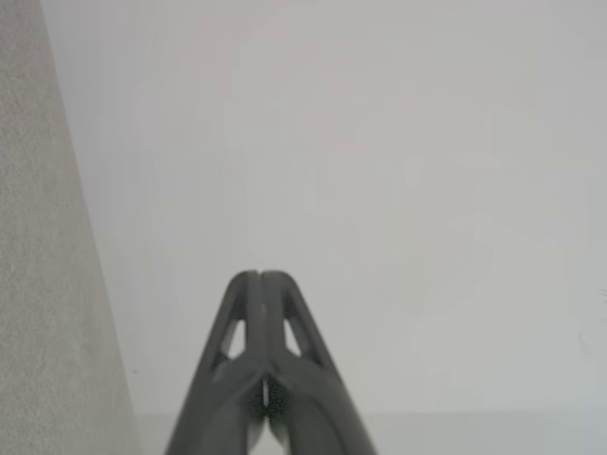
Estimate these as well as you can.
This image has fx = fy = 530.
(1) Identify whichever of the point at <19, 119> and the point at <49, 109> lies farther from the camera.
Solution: The point at <49, 109>
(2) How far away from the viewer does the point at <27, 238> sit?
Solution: Roughly 27.0 cm
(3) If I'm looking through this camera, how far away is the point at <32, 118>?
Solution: Roughly 28.2 cm
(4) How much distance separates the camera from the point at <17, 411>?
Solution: Roughly 25.6 cm
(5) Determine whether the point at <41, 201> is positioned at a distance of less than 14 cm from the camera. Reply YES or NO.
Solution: NO
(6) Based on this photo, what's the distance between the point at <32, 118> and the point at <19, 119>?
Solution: Roughly 1.6 cm
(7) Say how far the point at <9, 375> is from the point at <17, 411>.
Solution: Roughly 2.1 cm
